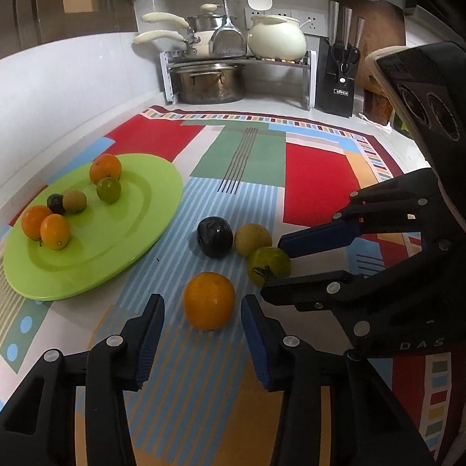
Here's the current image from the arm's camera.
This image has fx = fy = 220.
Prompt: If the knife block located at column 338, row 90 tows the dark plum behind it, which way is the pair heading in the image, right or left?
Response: right

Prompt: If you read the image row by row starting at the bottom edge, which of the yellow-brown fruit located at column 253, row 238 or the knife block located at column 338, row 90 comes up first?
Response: the yellow-brown fruit

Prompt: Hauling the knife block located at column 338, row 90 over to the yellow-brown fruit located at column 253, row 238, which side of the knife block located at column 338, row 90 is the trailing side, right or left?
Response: right

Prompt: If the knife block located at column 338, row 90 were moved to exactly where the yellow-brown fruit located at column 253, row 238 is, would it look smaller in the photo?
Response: no

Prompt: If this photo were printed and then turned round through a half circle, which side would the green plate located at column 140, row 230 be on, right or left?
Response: right

